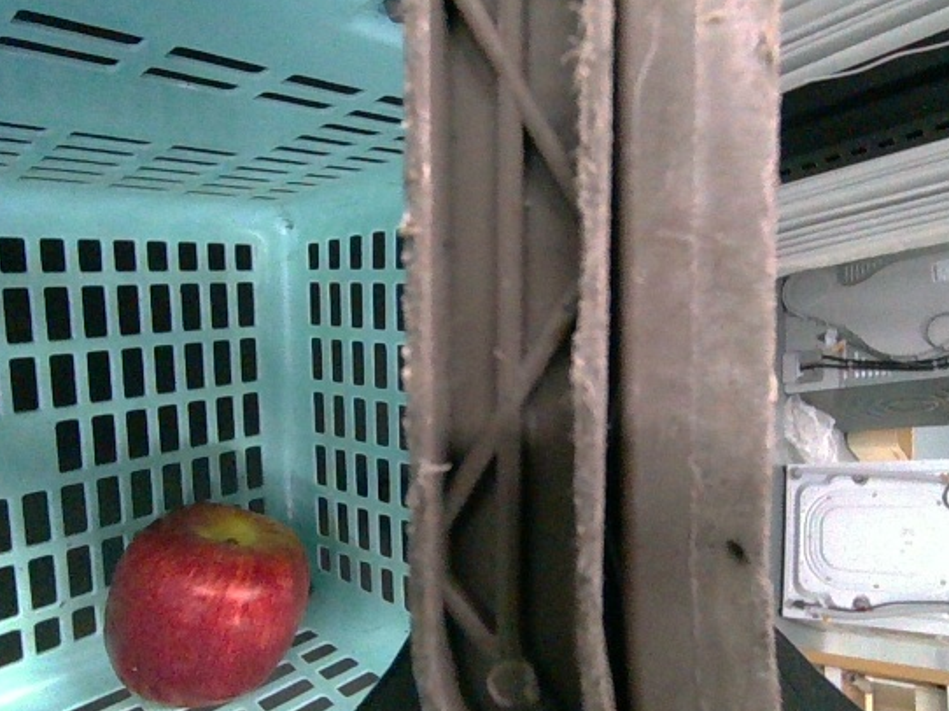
Input: In this picture, how far from the camera is the apple in centimetres?
Output: 25.5 cm.
Input: Estimate the apple's real width, not how big it looks in the image. (Unit: centimetres)
Output: 7.2 cm.
